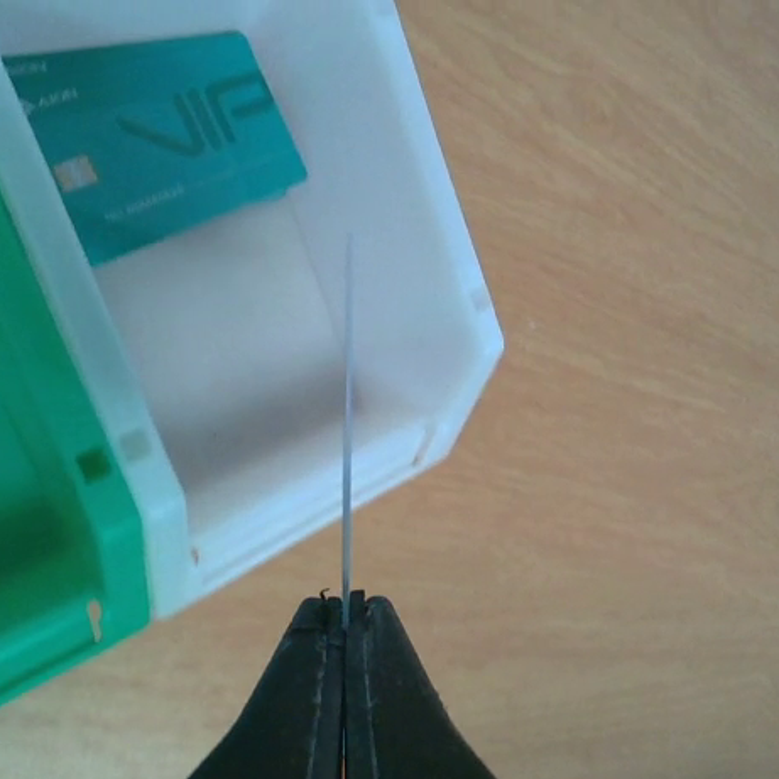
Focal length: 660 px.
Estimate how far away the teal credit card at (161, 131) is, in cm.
20.4
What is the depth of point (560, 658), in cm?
32.4
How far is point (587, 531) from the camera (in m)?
0.336
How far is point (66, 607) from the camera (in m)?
0.173
